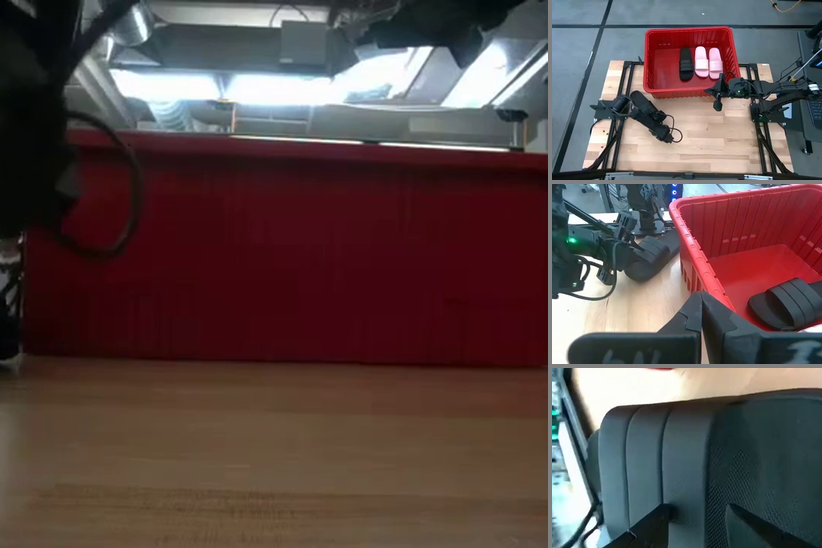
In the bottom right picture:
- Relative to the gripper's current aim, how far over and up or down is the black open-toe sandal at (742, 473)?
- 23 millimetres right, 22 millimetres up.
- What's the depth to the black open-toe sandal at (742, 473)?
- 101 millimetres.
